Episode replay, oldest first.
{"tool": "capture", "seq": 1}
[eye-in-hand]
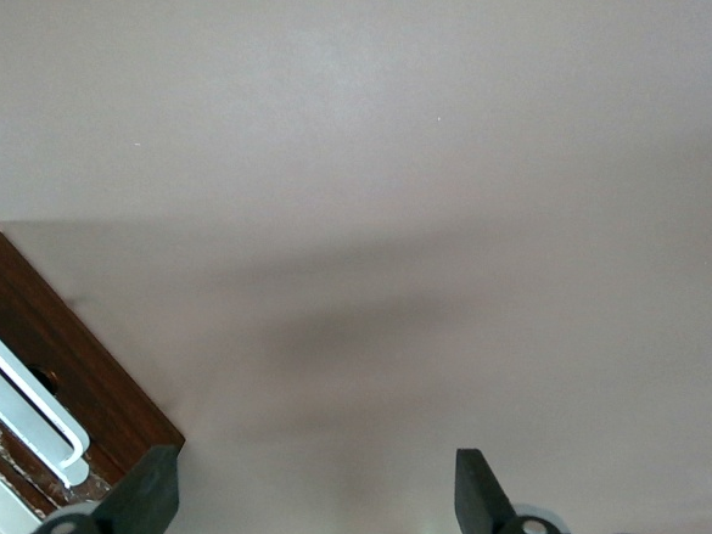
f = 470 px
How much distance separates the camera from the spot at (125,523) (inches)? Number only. 4.3
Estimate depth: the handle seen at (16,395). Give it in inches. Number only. 16.7
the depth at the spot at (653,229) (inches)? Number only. 22.3
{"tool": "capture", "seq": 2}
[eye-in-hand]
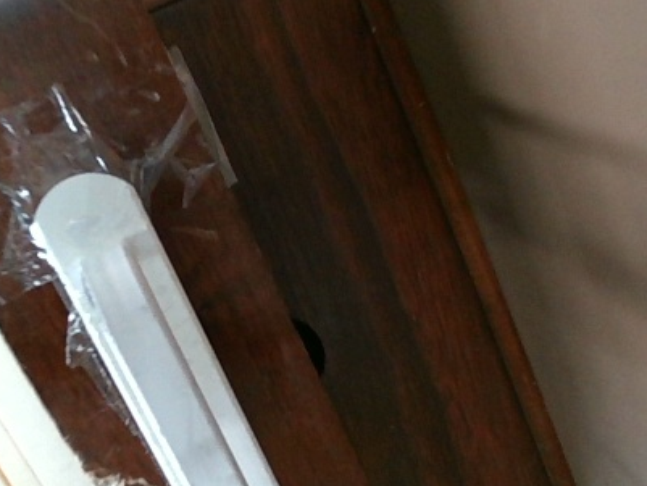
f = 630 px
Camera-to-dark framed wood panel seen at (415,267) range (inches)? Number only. 13.0
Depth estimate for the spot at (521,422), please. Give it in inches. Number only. 14.1
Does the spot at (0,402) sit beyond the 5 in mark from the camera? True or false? true
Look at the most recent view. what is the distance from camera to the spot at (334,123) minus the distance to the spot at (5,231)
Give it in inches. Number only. 4.2
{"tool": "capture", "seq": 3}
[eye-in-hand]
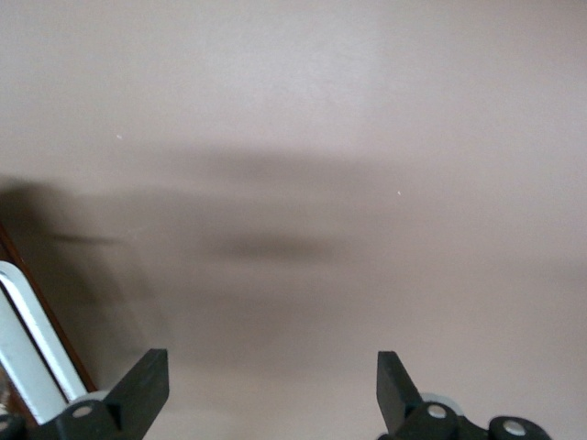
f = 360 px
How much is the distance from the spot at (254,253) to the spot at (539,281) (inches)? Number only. 15.3
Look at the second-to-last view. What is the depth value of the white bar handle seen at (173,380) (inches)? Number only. 7.1
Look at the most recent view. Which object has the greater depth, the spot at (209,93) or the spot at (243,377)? spot at (243,377)
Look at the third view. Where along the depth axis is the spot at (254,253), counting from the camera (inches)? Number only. 18.2
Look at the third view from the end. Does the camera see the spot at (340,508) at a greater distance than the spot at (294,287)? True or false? true
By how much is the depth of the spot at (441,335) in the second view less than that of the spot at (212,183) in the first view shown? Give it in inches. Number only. 7.9
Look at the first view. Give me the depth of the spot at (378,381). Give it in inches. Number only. 24.1
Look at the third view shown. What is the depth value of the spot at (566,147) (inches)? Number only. 16.5
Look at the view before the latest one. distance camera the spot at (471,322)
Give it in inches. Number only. 13.5
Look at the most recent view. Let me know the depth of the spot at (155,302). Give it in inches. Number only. 19.2
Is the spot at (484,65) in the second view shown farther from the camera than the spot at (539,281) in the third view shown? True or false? false
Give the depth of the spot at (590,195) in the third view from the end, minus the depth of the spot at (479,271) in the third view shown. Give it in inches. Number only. 3.1
